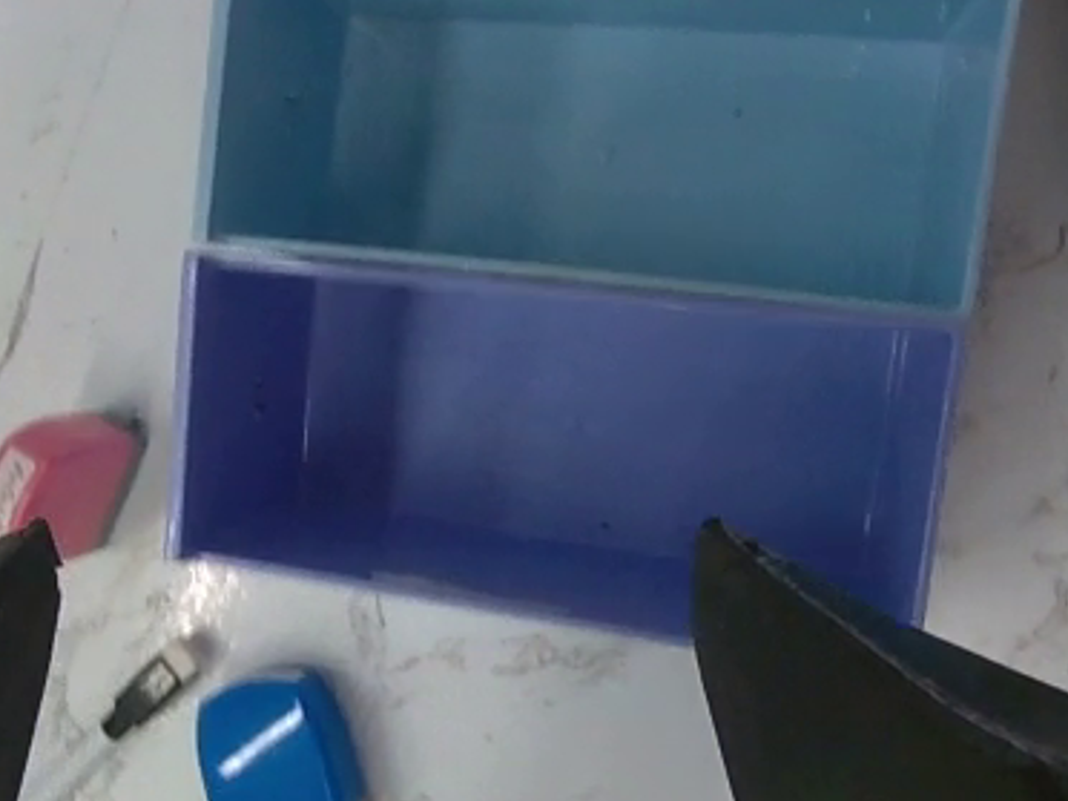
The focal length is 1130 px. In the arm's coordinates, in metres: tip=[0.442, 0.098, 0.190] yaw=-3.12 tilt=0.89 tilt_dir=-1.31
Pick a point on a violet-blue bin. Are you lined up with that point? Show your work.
Violet-blue bin: at (564, 414)
Going straight down, the gripper lands at: (553, 470)
Error right in the picture ~ 0.003 m
Error up in the picture ~ 0.015 m
Picture right, in the arm's axes = (cos(yaw), sin(yaw)) = (cos(-3.12), sin(-3.12)) = (-1.000, -0.022)
Picture up, in the arm's axes = (-sin(yaw), cos(yaw)) = (0.022, -1.000)
Move = error right * picture right + error up * picture up = 0.003 * (-1.000, -0.022) + 0.015 * (0.022, -1.000) = (-0.003, -0.015) m
Goal = tip + move = (0.442, 0.098) + (-0.003, -0.015) = (0.439, 0.083) m
Length of the move = sqrt((-0.003)**2 + (-0.015)**2) = 0.015 m
Lined up (within 0.02 m)? 0.015 < 0.02, so yes
